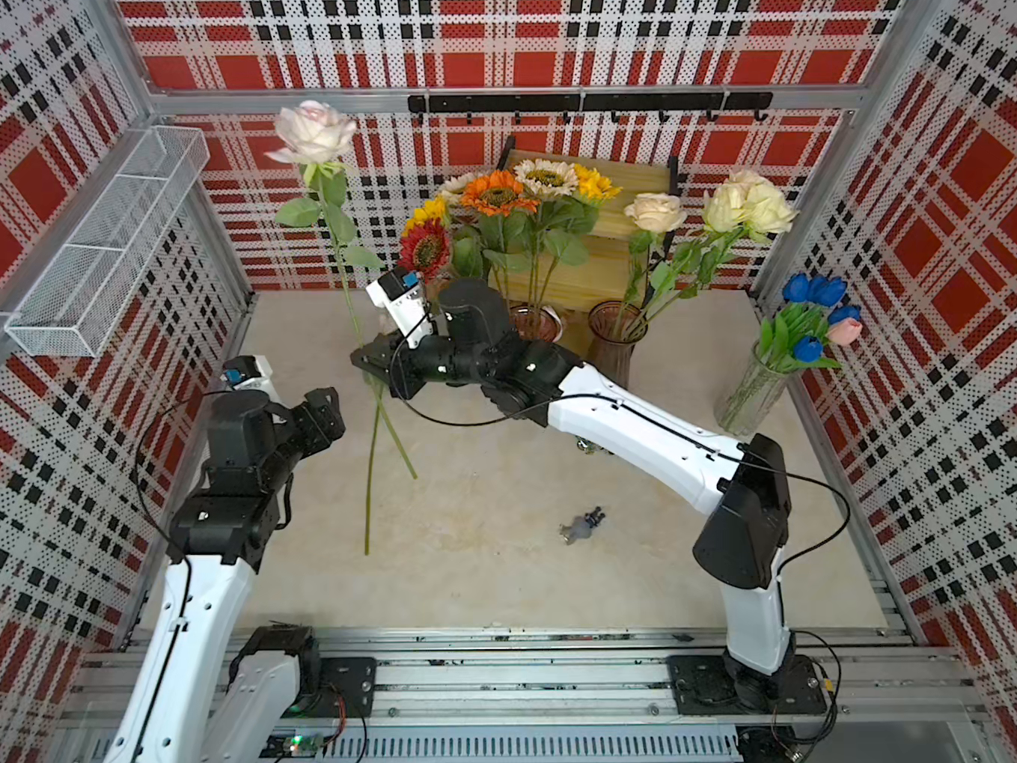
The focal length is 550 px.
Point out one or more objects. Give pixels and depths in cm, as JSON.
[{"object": "yellow flower back", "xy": [435, 207], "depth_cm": 75.4}, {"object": "beige daisy flower", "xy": [552, 183], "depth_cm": 74.9}, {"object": "clear glass vase", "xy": [763, 388], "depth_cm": 90.3}]
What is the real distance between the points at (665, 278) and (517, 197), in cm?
24.5
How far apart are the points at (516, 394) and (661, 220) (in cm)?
38.8
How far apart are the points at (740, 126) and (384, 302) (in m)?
0.755
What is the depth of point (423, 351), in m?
0.642
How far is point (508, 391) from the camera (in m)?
0.569
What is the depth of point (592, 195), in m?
0.772
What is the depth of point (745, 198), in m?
0.740
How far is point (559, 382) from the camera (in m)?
0.555
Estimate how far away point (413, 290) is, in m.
0.643
